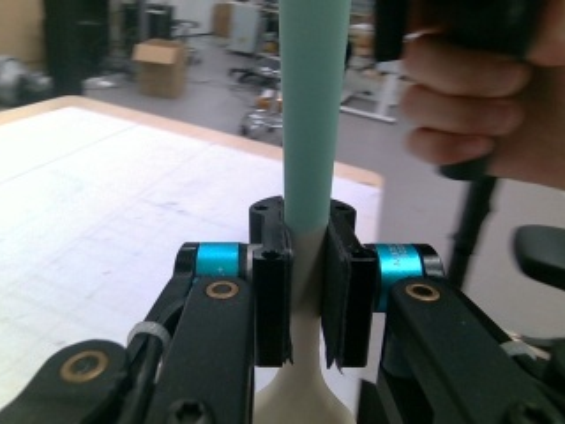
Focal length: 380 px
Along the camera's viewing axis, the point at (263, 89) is 341.5 cm out.
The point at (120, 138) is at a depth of 51.6 cm.
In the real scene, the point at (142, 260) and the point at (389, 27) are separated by 25.0 cm, point to point.
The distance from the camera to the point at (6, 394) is 19.7 cm.
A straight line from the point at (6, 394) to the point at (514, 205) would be 248.6 cm long.
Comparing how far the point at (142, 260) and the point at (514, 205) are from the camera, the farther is the point at (514, 205).
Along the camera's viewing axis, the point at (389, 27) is 14.9 cm out.
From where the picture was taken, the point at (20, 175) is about 38.8 cm away.
